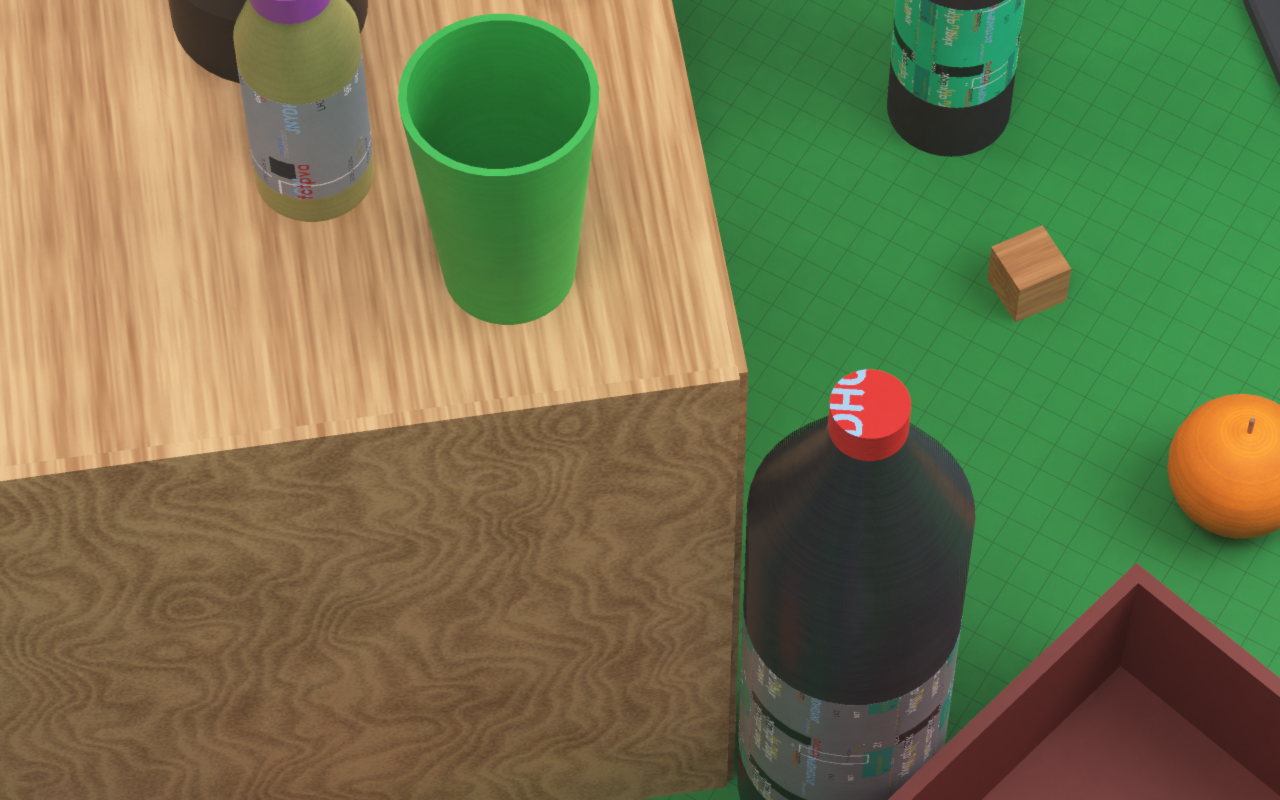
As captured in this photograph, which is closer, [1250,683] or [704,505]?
[704,505]

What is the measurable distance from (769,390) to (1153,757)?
9.91 inches

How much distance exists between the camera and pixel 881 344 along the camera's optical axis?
1.814 metres

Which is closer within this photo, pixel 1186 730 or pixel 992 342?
pixel 1186 730

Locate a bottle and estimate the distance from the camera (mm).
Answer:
(851,601), 1473 mm

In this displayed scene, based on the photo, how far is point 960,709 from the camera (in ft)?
5.622

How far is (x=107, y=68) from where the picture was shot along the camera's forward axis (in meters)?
1.486

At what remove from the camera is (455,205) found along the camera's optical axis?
1.351 m

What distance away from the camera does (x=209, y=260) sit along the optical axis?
1439mm

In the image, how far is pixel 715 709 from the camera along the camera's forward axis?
163.0 cm

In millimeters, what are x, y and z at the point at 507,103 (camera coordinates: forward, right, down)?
(1394, -47, -106)

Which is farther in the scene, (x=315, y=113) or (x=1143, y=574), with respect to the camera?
(x=1143, y=574)

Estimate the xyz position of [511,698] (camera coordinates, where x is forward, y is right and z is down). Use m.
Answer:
(1.592, -0.053, 0.122)

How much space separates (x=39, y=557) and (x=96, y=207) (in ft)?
0.433

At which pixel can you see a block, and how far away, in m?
(1029, 273), 1.802 m

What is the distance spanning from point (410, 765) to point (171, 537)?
22.7cm

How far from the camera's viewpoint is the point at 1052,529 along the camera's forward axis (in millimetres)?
1762

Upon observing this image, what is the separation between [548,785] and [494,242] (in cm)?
37.1

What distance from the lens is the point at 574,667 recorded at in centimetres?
157.8
